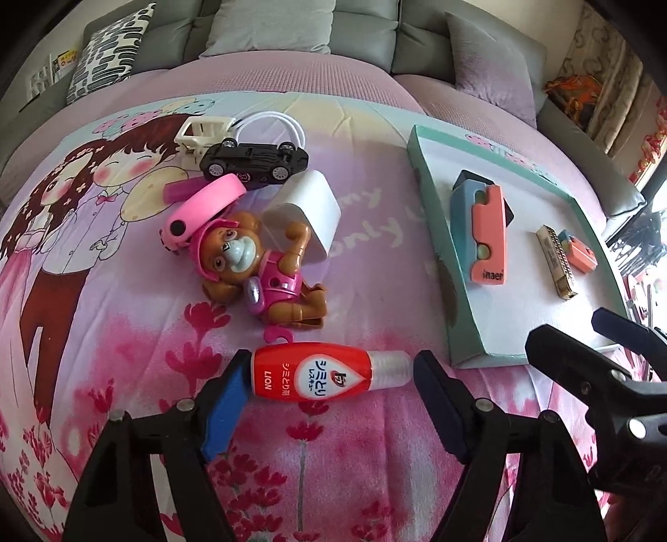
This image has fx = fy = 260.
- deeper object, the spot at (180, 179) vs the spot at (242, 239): the spot at (180, 179)
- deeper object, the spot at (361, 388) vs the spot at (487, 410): the spot at (361, 388)
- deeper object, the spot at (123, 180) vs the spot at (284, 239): the spot at (123, 180)
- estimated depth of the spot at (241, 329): 5 inches
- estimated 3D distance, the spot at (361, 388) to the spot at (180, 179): 8 inches
